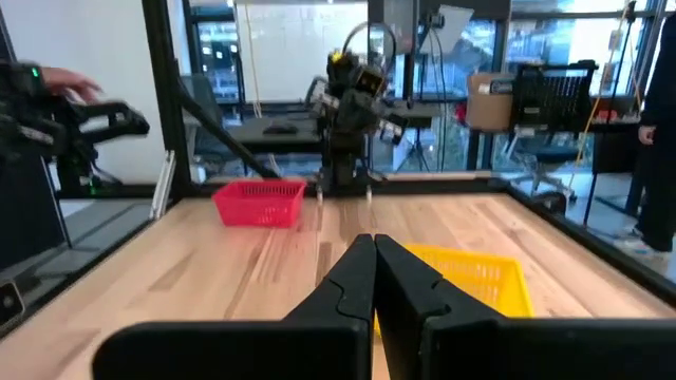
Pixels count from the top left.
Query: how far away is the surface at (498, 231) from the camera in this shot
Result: 0.59 m.
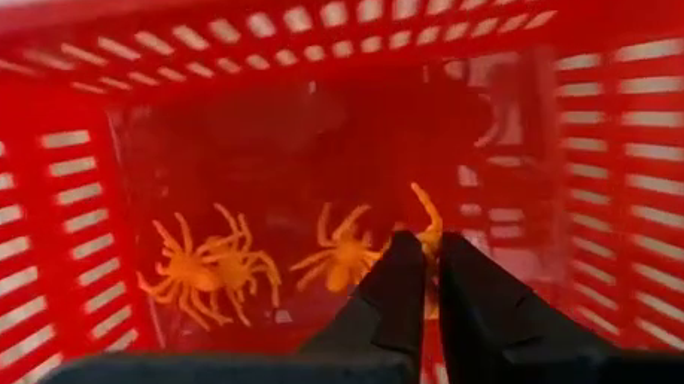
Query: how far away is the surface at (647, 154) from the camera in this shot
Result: 0.10 m.
